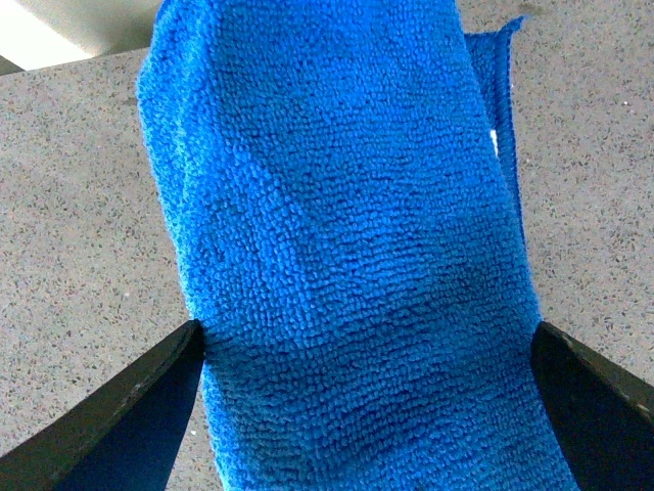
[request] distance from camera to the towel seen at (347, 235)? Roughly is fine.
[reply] 9 centimetres.
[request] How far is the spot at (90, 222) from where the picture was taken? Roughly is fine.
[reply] 28 centimetres.
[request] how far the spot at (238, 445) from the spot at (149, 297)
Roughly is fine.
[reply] 20 centimetres.
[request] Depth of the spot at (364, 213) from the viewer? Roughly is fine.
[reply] 10 centimetres.
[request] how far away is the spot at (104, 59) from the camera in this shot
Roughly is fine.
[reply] 30 centimetres.
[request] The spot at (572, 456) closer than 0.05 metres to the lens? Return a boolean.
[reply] False
